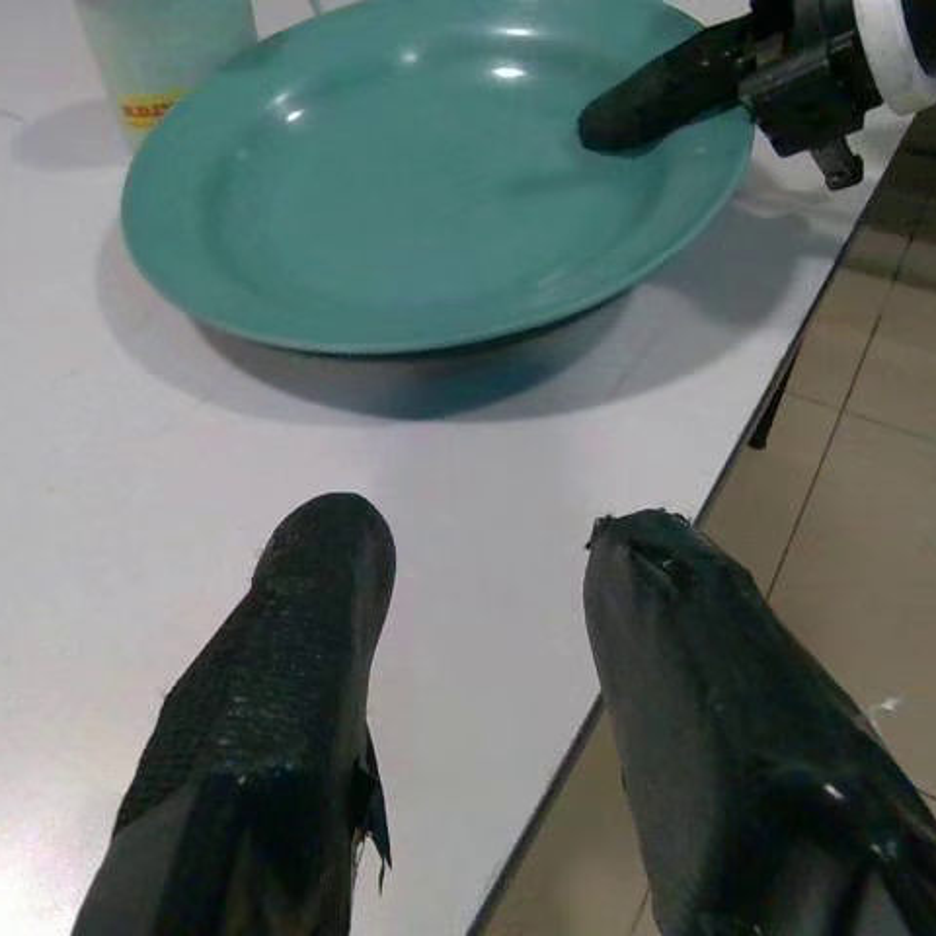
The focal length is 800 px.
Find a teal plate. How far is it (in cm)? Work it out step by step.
Location: (381, 186)
Opposite edges: (129, 177), (740, 177)
Span in the image = 740 − 129 = 611 px
Physical span ≈ 22.2 cm
Depth = focal length × physical span ÷ span in the image = 800 × 22.2 ÷ 611 = 29.1 cm
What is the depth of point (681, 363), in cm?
25.3
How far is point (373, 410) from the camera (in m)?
0.250
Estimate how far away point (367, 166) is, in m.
0.328
